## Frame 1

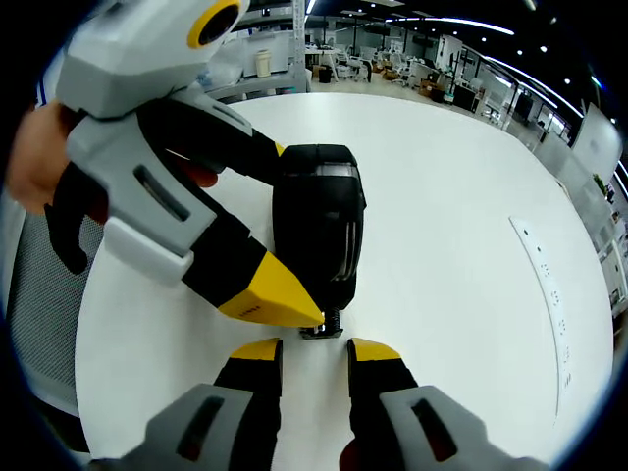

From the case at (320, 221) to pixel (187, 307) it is 130 mm.
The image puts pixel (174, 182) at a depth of 54 mm.
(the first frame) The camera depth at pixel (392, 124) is 318 mm.
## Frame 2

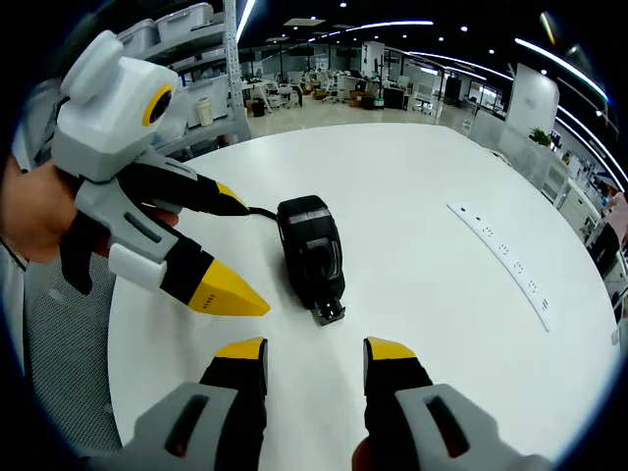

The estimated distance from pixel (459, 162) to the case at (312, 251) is 547 mm.
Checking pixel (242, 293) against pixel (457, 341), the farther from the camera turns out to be pixel (457, 341).
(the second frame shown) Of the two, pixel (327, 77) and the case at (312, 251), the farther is pixel (327, 77).
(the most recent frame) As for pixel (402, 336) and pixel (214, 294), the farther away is pixel (402, 336).
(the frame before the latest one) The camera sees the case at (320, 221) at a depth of 81 mm.
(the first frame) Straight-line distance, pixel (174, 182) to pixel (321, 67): 4427 mm.
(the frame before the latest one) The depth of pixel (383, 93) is 2752 mm.
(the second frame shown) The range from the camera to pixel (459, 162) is 452 mm.
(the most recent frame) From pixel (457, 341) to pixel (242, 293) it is 211 mm.
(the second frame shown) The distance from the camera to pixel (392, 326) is 184 mm.
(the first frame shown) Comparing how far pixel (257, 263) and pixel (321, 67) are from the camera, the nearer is pixel (257, 263).
